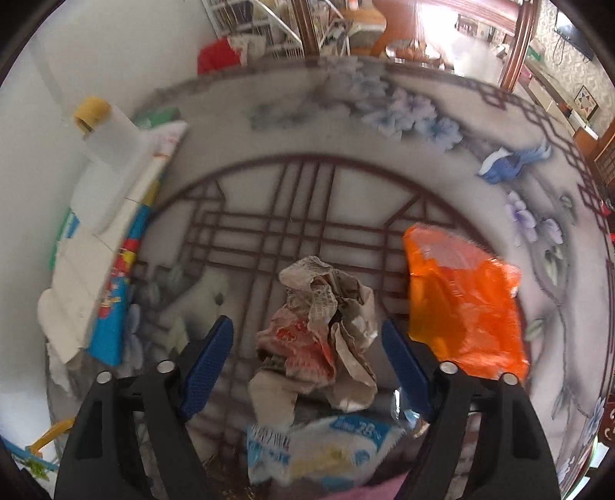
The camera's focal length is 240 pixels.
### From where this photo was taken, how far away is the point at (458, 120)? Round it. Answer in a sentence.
The distance between the lens and the point at (458, 120) is 19 centimeters.

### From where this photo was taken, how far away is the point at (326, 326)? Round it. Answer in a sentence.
The distance between the lens and the point at (326, 326) is 11 centimeters.

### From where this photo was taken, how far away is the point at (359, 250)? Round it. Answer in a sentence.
The distance between the lens and the point at (359, 250) is 16 centimeters.

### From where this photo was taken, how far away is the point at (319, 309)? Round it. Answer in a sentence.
The distance between the lens and the point at (319, 309) is 11 centimeters.

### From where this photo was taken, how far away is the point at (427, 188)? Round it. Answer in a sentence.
The distance between the lens and the point at (427, 188) is 17 centimeters.

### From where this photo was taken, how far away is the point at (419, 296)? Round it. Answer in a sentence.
The distance between the lens and the point at (419, 296) is 11 centimeters.

